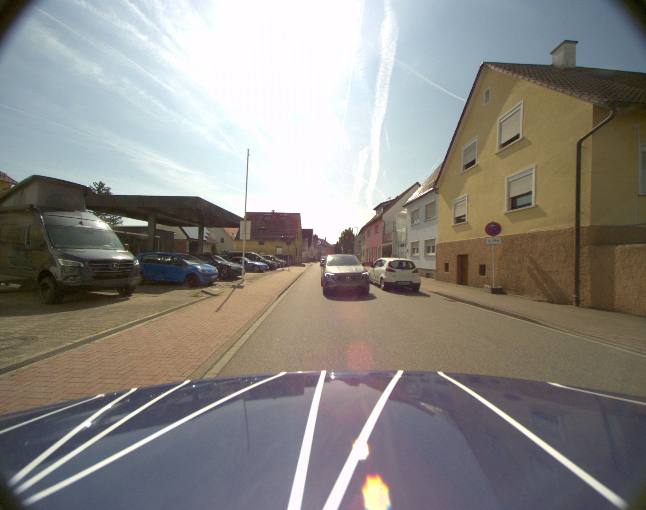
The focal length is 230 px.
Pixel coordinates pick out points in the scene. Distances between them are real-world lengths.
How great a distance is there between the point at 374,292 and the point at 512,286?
5320 millimetres

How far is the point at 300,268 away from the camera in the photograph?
94.1 ft

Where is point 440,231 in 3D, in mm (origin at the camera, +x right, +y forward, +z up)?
(7299, 14300, 1664)

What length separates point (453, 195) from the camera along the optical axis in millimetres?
12983

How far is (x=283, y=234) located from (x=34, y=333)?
106 feet

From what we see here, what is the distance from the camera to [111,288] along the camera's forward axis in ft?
21.6

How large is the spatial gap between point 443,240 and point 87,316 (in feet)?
51.8

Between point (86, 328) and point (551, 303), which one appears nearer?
point (86, 328)

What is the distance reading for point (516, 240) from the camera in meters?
8.73

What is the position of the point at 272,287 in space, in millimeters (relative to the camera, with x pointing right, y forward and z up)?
(-2600, 11302, -1494)

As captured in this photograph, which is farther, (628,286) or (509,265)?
(509,265)

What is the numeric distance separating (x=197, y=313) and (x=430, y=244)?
1513cm

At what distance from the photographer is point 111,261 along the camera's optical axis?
266 inches

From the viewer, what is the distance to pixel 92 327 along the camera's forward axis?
490cm

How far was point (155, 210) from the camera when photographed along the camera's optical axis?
511 inches

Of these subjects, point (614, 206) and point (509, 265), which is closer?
point (614, 206)

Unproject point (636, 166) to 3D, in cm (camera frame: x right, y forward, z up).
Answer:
(880, 638, 256)

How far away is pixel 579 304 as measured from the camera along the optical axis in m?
6.54

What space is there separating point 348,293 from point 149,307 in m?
6.92

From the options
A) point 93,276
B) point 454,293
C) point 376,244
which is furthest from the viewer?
point 376,244

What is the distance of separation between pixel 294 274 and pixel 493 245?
14202mm

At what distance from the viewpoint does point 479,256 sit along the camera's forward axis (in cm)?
1078

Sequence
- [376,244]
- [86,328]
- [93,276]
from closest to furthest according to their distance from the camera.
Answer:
[86,328]
[93,276]
[376,244]
